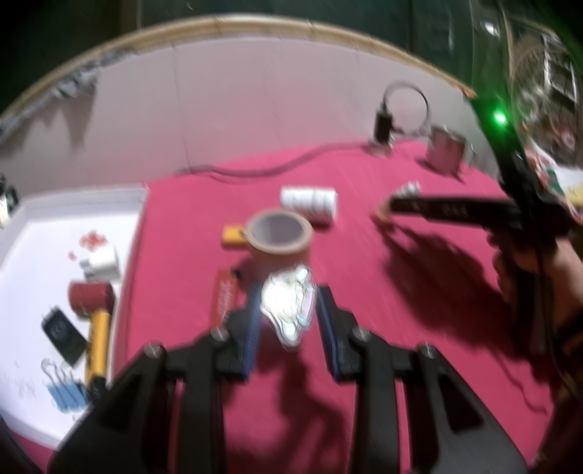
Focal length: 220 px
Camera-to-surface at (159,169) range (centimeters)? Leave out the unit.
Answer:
35.2
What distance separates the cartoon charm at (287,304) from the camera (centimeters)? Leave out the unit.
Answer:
11.3
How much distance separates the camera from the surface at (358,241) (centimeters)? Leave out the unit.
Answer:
22.7
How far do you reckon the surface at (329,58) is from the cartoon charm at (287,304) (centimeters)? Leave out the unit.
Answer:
49.2
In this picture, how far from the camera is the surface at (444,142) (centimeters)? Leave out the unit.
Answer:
34.6
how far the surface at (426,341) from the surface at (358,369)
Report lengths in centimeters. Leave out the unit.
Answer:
11.5
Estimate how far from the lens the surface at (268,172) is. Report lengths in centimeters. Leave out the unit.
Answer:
35.1
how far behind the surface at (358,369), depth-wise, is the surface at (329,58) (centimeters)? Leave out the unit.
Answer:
29.5
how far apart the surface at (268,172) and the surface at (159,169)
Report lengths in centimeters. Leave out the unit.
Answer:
20.6
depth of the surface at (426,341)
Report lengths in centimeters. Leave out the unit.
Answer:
13.6
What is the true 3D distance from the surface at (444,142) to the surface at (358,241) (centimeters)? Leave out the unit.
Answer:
33.6
